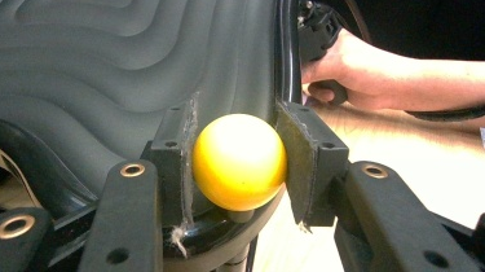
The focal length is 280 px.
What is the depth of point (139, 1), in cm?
21.3
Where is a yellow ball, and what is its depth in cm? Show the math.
Position in the image: (241, 161)
Endpoints: (205, 197), (273, 129)
Apparent span = √((273 − 205)² + (197 − 129)²) = 96 px
Actual span ≈ 3.3 cm
Depth = focal length × actual span / apparent span = 280 × 3.3 / 96 = 9.6 cm
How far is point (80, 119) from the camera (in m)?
0.158
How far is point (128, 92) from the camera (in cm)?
16.9
